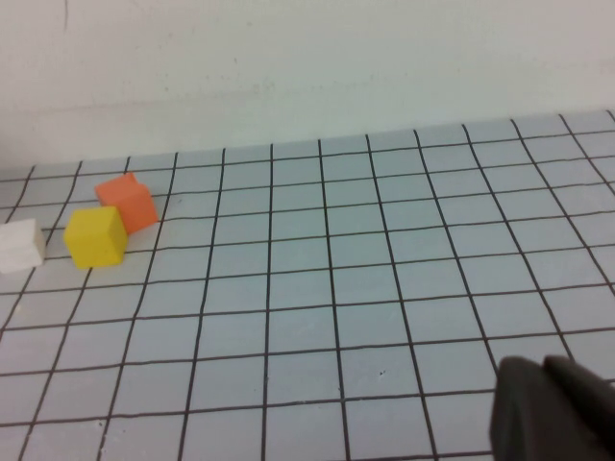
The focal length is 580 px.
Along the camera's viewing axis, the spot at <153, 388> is 408 millimetres out.
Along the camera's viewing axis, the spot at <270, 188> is 576 millimetres out.
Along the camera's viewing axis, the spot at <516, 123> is 649 millimetres out.
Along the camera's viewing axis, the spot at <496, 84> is 620 millimetres out.
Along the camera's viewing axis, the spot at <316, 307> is 459 millimetres out.
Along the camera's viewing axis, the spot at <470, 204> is 548 millimetres out.
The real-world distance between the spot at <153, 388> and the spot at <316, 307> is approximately 136 millimetres.
